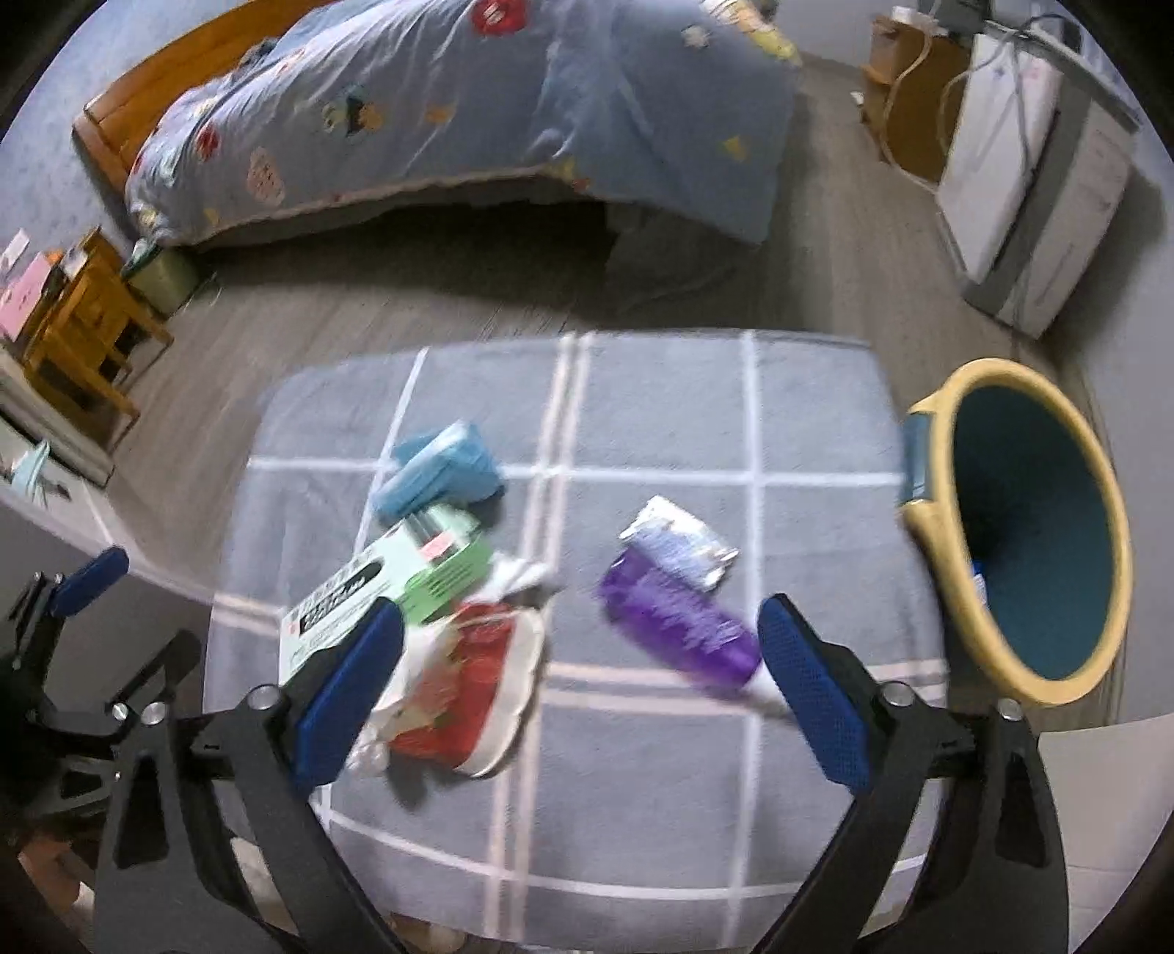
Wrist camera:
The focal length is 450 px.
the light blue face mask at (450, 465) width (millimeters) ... 40
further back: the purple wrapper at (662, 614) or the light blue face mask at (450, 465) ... light blue face mask
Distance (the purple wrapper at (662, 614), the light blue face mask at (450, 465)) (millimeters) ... 140
